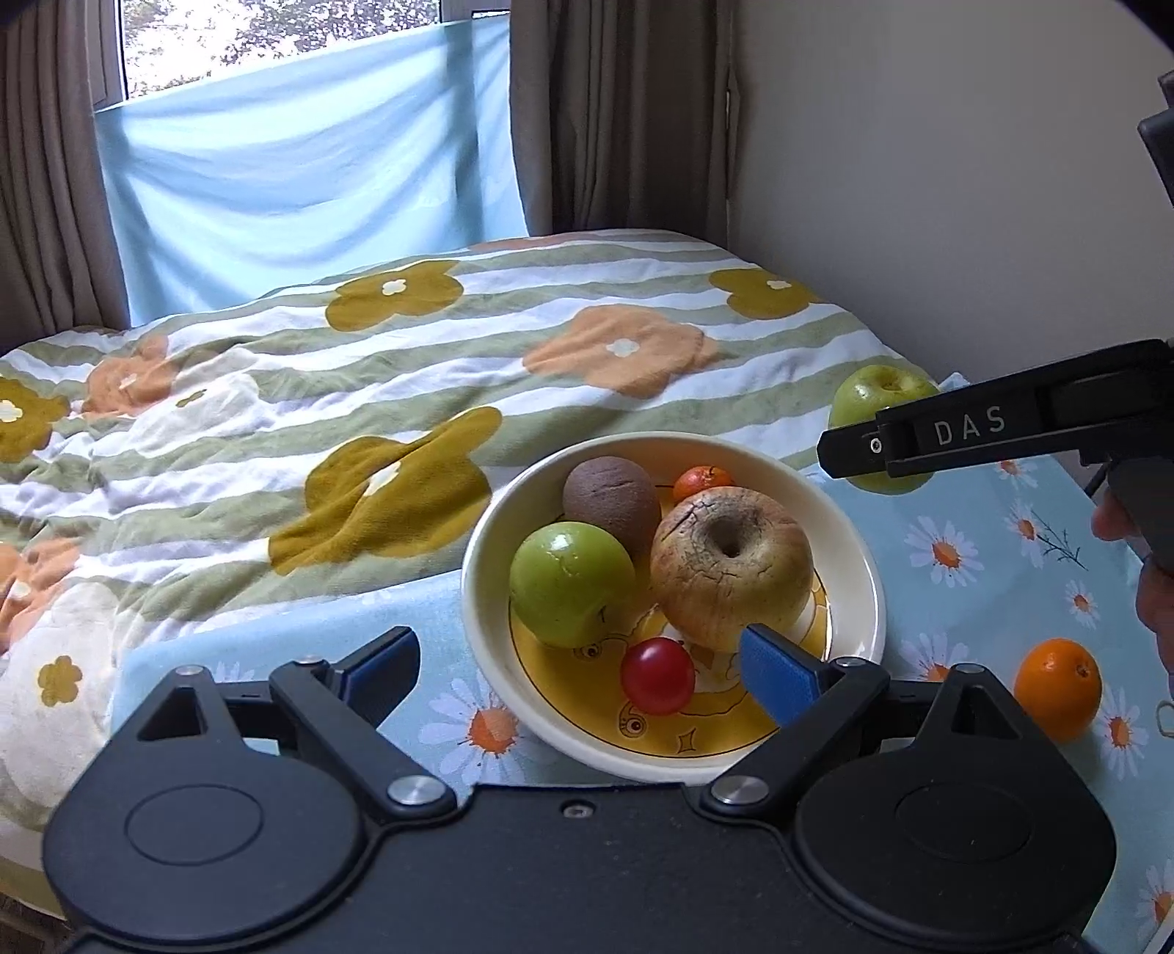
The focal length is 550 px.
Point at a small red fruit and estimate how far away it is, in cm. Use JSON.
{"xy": [658, 677], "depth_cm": 21.3}
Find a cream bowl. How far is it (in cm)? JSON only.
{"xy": [527, 505], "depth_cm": 28.3}
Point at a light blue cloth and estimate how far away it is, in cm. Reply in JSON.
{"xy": [299, 170], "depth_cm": 104.8}
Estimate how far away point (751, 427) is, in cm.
66.1
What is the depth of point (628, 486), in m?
0.273
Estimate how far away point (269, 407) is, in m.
0.715
